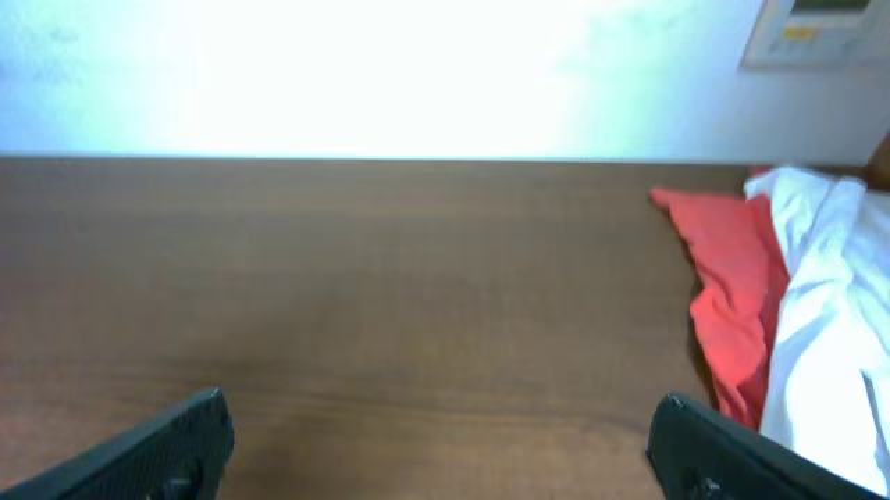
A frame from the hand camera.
- how much further forward from the gripper tips to the white cloth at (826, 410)
Measure in m.
- 0.173 meters
- Align with the white cloth: left or right?
- right
